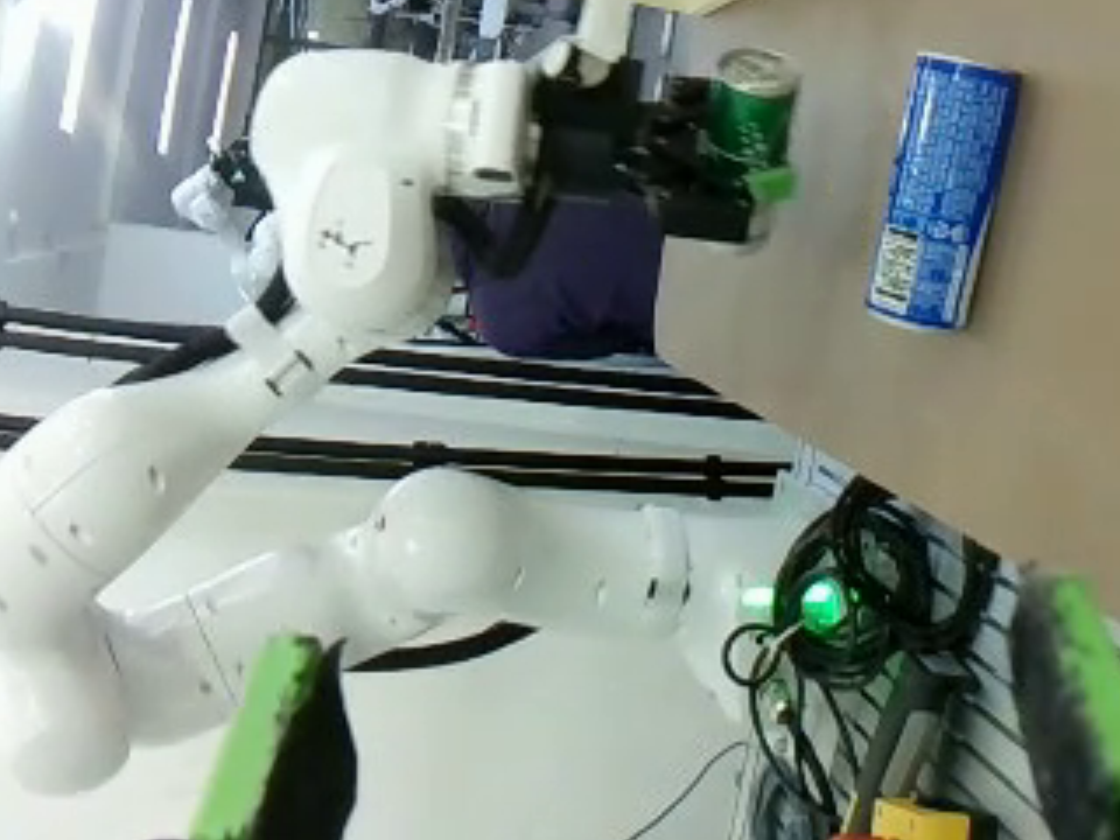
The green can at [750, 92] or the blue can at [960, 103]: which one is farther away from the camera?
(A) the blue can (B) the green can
B
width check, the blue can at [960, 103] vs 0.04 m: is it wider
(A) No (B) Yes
B
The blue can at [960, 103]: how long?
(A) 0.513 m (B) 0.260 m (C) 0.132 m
C
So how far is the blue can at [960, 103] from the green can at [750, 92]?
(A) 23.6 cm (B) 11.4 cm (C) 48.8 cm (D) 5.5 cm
A
